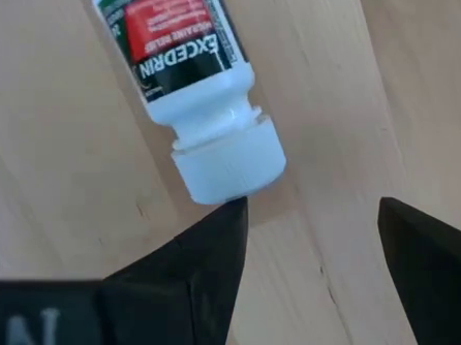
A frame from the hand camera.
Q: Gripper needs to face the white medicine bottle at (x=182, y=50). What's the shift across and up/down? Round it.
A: 4 centimetres to the left / 5 centimetres up
